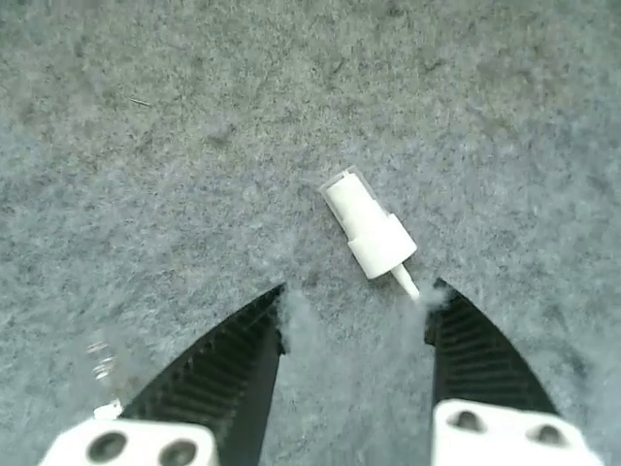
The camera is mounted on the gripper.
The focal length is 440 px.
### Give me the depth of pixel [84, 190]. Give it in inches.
7.1in

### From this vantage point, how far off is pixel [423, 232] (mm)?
188mm

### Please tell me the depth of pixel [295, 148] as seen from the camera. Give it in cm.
18.5cm

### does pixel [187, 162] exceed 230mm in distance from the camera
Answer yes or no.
No

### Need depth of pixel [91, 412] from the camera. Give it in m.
0.179m

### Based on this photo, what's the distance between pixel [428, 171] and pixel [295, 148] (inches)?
2.3in

